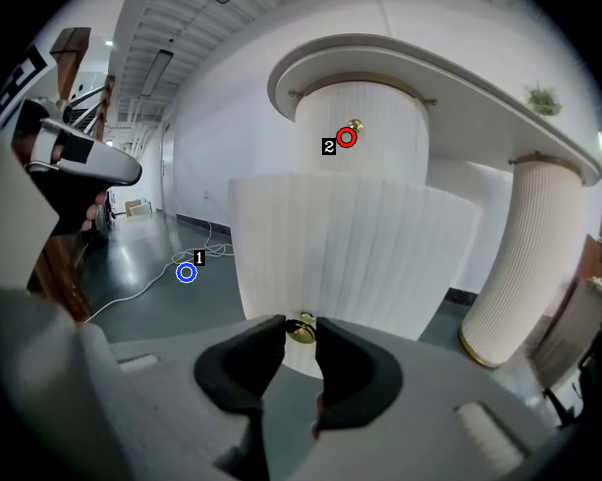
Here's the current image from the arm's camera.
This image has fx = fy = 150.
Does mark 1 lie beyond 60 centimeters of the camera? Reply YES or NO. YES.
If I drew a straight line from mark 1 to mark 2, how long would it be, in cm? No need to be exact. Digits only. 105
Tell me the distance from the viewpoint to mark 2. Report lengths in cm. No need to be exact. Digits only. 24
